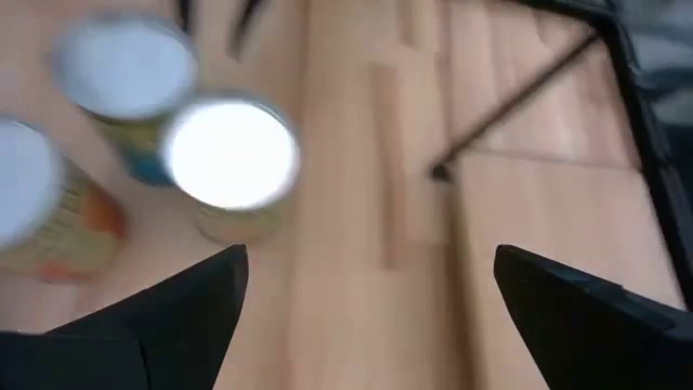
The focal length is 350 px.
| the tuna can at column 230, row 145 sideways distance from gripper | 0.071 meters left. |
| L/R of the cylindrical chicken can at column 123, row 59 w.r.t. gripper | Left. |
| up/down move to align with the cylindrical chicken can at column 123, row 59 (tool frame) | 0.059 meters up. |
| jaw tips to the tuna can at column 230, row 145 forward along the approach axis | 0.085 meters. |
